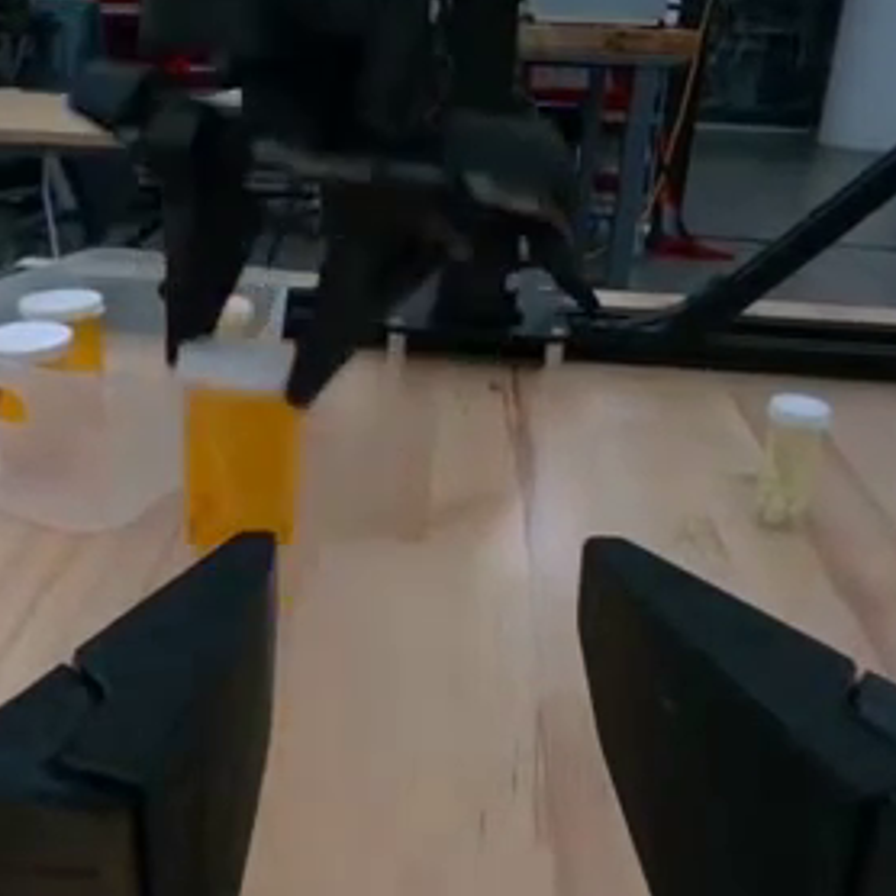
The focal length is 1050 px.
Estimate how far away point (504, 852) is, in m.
0.31
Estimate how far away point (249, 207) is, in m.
0.37
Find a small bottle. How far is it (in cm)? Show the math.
Pixel: (800, 414)
Endpoints: (784, 525), (802, 394)
Size in the image = √((802 − 784)² + (525 − 394)²) = 132 px
Real size ≈ 6.7 cm
Depth = focal length × real size ÷ size in the image = 1050 × 6.7 ÷ 132 = 53.3 cm
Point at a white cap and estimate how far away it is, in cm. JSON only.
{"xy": [69, 304], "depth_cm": 57.2}
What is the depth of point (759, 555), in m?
0.48
